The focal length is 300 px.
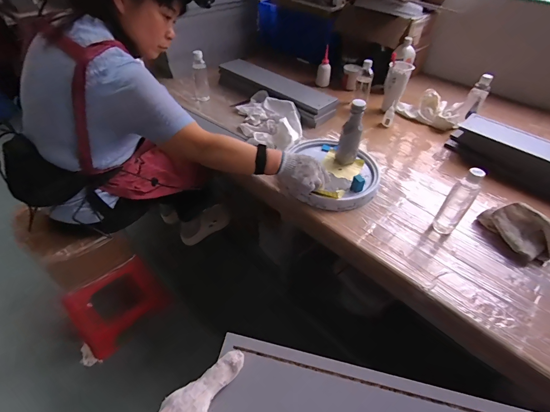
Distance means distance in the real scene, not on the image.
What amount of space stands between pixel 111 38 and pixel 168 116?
0.752ft

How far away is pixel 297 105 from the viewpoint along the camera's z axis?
1189mm

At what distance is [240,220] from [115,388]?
912mm

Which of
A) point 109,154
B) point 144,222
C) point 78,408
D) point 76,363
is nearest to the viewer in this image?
point 109,154

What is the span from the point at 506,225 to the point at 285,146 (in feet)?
2.194

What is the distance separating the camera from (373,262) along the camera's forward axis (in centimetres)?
75.3

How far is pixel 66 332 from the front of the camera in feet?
4.340

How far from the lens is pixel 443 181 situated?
985mm

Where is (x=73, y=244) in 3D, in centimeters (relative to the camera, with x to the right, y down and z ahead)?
(-62.7, 12.1, 93.4)

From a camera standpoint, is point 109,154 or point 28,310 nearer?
point 109,154

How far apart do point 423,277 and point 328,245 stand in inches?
10.12

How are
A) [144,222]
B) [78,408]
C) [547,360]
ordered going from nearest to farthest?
1. [547,360]
2. [78,408]
3. [144,222]

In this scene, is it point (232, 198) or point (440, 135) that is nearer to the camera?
point (440, 135)

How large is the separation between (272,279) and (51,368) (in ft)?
3.334

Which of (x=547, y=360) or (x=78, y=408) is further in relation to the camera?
(x=78, y=408)

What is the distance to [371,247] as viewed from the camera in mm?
764

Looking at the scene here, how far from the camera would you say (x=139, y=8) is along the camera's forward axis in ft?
2.342

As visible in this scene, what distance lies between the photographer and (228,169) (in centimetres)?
80.9

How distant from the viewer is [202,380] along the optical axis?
33.8 centimetres

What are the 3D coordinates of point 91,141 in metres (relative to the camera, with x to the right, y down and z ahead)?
(-0.464, -0.162, 0.757)

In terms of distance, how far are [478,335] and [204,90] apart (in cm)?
126.1

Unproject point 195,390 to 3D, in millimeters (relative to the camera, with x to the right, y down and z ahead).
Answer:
(-87, 203, 329)

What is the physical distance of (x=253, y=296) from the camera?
4.807 feet
